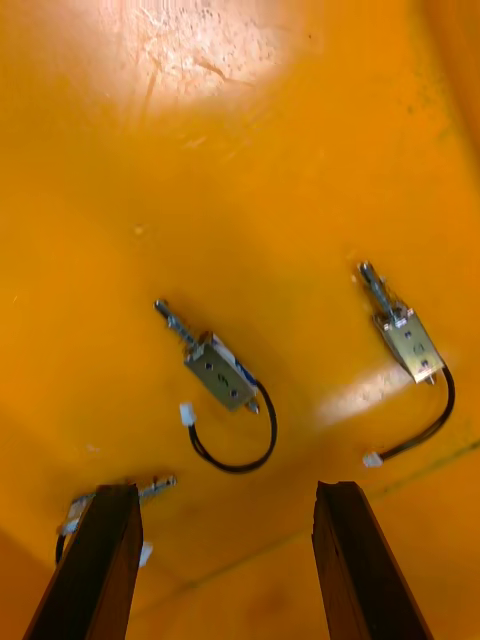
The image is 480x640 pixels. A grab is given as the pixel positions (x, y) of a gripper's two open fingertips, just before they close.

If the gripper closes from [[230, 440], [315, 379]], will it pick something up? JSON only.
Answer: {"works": false, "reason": "misses"}

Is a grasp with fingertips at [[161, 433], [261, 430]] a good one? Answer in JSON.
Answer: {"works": false, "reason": "misses"}

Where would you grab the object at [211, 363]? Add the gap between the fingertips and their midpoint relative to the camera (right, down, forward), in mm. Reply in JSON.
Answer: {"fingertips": [[170, 372], [236, 315]], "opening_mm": 37, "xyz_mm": [-11, 14, 158]}

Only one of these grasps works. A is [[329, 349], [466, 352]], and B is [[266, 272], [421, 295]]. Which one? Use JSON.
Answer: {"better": "A", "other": "slips"}

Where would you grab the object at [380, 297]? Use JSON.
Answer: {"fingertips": [[350, 340], [429, 290]]}

